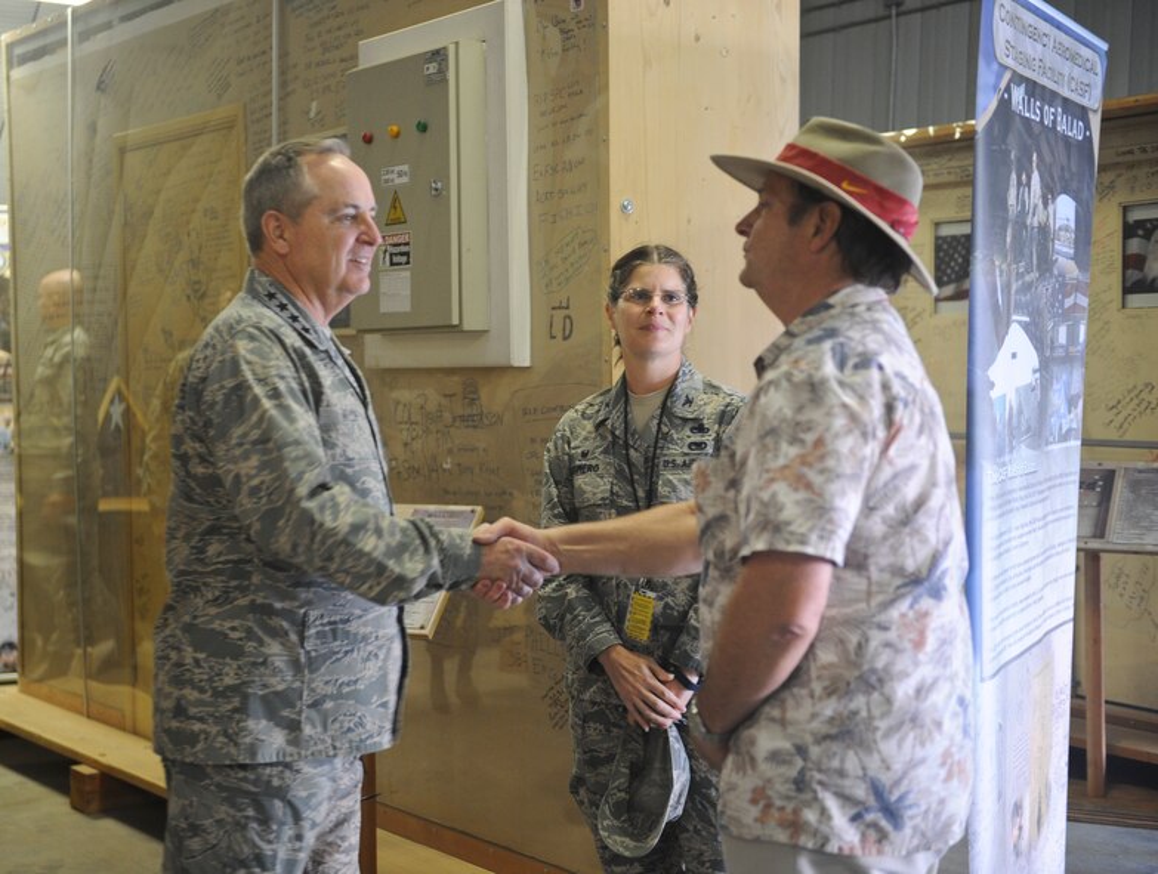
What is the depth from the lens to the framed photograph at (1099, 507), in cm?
468.0
